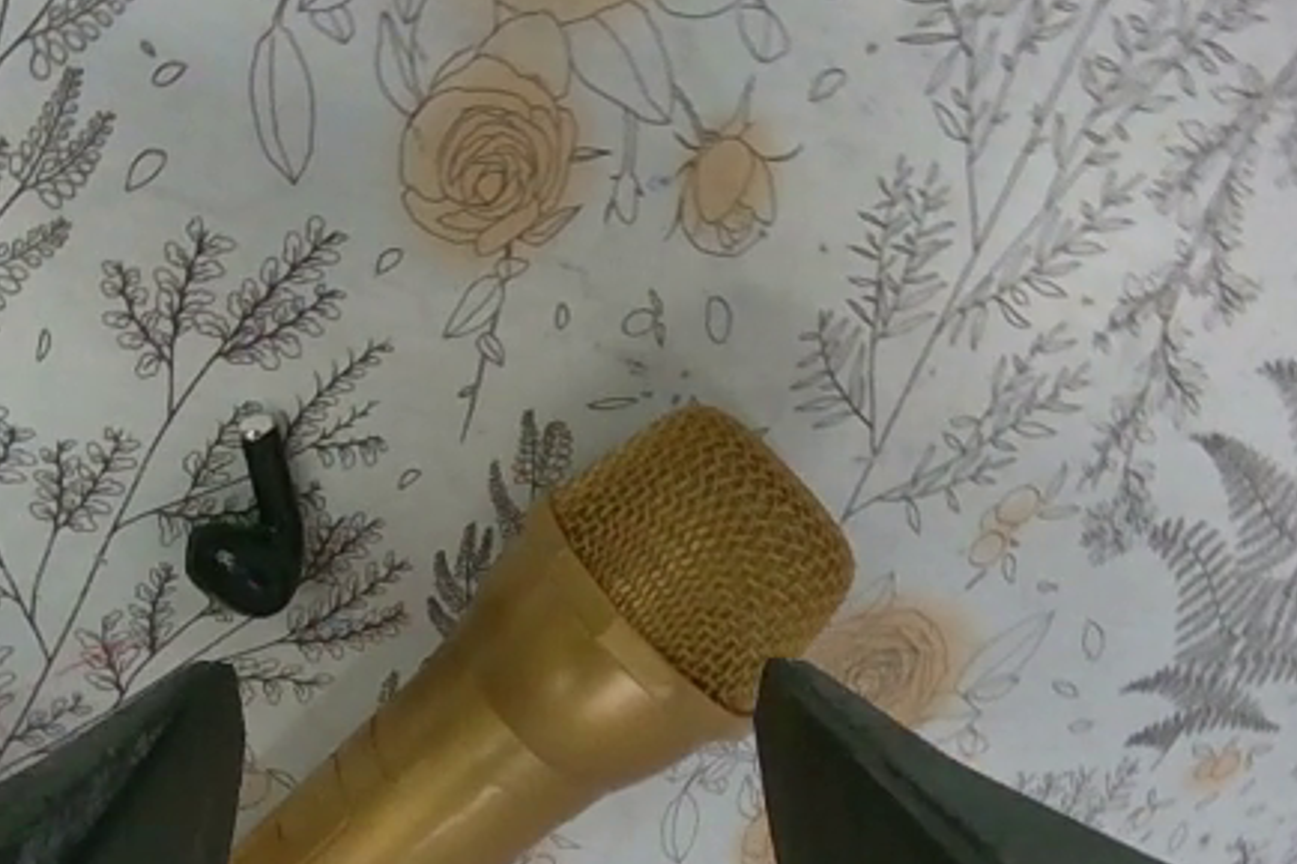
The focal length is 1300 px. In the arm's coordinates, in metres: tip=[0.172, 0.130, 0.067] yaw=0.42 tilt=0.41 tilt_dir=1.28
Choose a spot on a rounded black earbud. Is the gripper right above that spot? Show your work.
Rounded black earbud: at (240, 551)
Where the gripper would land: (381, 422)
Gap right in the image ≈ -0.024 m
Gap up in the image ≈ -0.015 m
Image right, in the arm's axes = (cos(yaw), sin(yaw)) = (cos(0.42), sin(0.42)) = (0.913, 0.408)
Image up, in the arm's axes = (-sin(yaw), cos(yaw)) = (-0.408, 0.913)
Move = gap right × image right + gap up × image up = -0.024 × (0.913, 0.408) + (-0.015) × (-0.408, 0.913) = (-0.016, -0.023) m
New position = tip + move = (0.172, 0.130) + (-0.016, -0.023) = (0.156, 0.107) m
Length of the move = √((-0.016)² + (-0.023)²) = 0.028 m
Lined up (within 0.02 m)? 0.028 ≥ 0.02, so no
